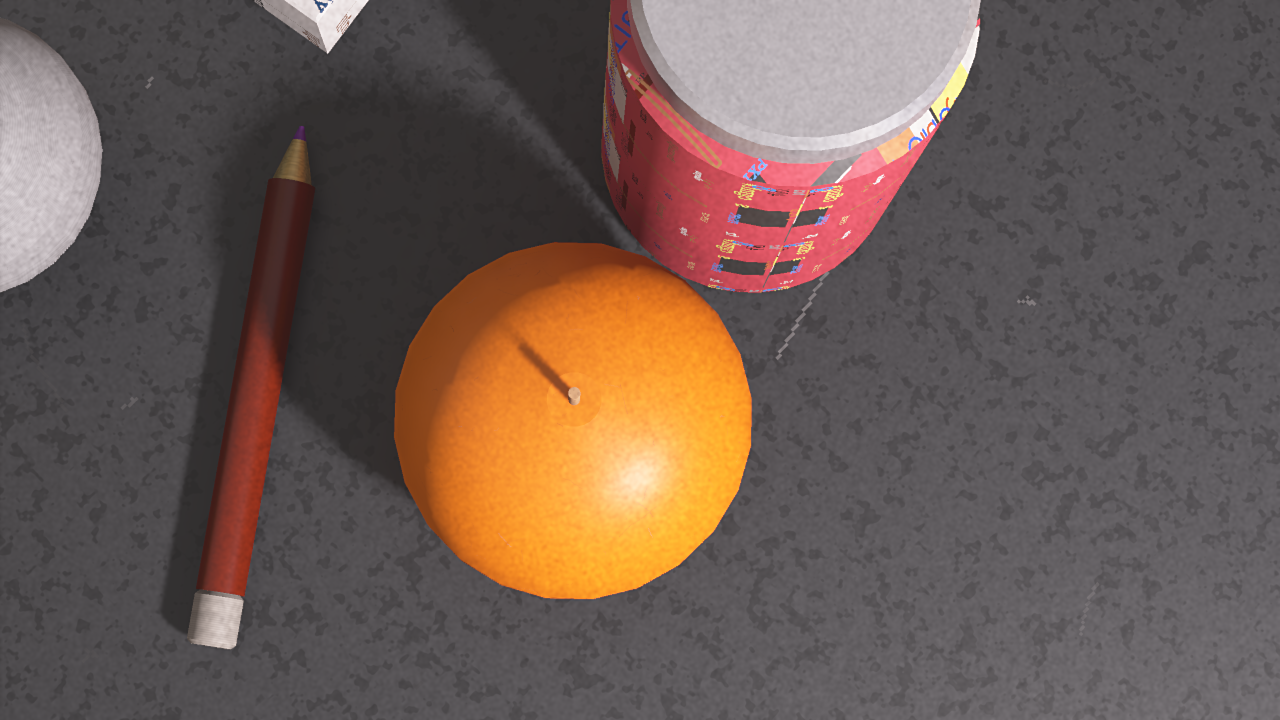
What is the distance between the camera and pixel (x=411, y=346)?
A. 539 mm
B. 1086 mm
A

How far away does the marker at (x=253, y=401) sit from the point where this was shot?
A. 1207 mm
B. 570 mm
B

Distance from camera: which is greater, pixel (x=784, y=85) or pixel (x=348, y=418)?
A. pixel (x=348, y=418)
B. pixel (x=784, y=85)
A

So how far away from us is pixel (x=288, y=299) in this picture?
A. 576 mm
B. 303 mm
A

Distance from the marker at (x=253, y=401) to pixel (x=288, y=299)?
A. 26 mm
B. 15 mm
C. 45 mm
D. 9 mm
A

